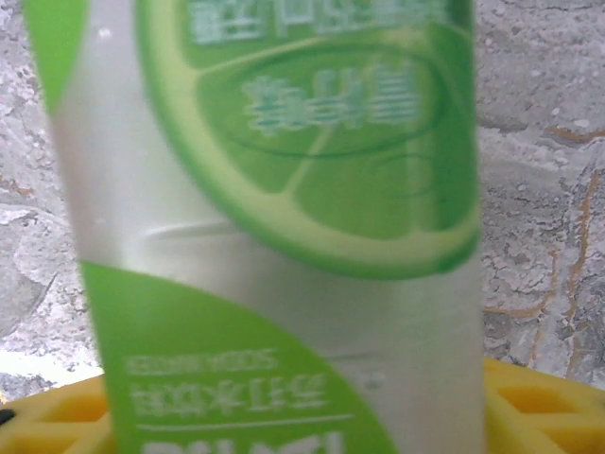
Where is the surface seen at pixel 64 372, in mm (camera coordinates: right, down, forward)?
(-68, 41, 103)

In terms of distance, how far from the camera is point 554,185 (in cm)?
9.8

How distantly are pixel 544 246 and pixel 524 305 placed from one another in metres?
0.02

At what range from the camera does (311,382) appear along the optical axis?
0.05 m

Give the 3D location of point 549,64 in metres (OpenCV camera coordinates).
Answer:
(0.063, -0.041, 0.093)

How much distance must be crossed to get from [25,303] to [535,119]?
145 millimetres

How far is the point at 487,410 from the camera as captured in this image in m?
0.06

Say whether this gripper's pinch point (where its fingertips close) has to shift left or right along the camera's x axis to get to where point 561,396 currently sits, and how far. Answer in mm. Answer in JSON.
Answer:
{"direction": "right", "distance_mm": 45}

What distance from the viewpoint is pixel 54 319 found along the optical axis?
0.331ft

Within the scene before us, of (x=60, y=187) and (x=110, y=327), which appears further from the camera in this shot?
(x=60, y=187)

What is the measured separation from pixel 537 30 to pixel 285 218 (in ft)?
0.29

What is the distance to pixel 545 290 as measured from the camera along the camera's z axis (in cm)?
10.2

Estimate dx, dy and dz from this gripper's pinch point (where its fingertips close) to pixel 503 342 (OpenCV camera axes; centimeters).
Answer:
(5.6, -0.2, 1.1)

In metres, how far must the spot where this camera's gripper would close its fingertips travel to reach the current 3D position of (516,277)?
0.06

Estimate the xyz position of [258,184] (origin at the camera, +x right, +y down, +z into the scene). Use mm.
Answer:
(-6, -6, 52)

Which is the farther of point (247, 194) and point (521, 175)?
point (521, 175)

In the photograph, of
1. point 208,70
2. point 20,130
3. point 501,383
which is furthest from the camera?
point 20,130

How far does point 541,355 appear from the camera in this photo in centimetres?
10.5

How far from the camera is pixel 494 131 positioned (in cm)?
9.5

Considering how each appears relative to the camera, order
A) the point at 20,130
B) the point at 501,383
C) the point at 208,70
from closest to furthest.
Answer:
the point at 208,70 → the point at 501,383 → the point at 20,130

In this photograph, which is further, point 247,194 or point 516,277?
point 516,277

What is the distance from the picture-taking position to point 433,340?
5.4cm

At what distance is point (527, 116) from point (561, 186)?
21 millimetres

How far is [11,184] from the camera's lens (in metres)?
0.10

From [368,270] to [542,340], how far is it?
8.3 cm
